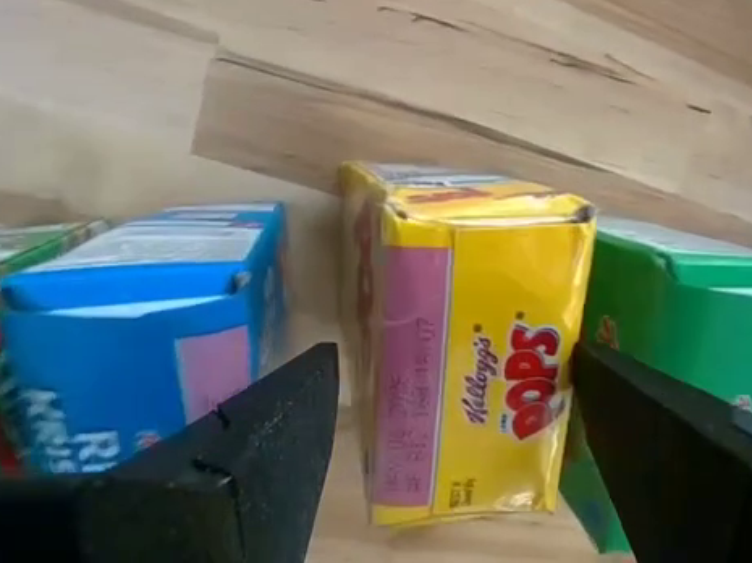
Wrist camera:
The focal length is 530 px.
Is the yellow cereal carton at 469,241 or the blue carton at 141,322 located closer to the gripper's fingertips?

The yellow cereal carton

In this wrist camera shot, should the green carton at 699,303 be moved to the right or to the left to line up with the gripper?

Left

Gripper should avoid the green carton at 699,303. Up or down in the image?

Down

